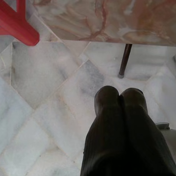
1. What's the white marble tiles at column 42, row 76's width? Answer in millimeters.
approx. 297 millimeters
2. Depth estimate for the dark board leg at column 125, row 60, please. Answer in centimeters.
approx. 54.1 centimeters
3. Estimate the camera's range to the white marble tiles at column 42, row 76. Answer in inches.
approx. 27.1 inches
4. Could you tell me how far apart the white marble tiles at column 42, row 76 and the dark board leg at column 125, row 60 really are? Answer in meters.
approx. 0.390 meters
